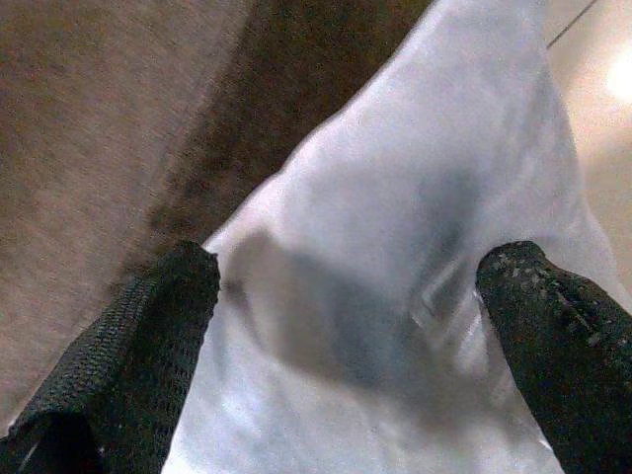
Judging by eye, the pillow at pixel (415, 197) is 10.1 cm from the camera.
The camera's distance to the surface at (447, 92) comes out to 9.9 cm.
In this image, the depth of the surface at (176, 26) is roughly 14.8 cm.
The distance between the lens and the surface at (479, 92) is 9.8 cm.
Of the surface at (477, 387) and the surface at (554, 426), the one farther from the camera is the surface at (477, 387).
The surface at (140, 125) sits 15.5 cm from the camera.
